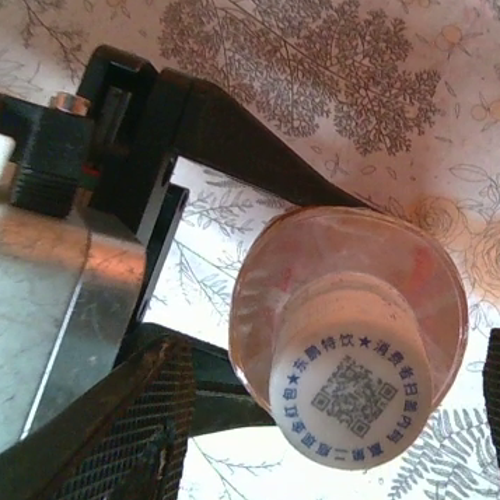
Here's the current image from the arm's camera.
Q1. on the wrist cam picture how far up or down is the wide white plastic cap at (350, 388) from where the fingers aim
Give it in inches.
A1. Down 0.5 inches

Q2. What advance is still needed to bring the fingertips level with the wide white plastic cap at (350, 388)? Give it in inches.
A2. 0.2 inches

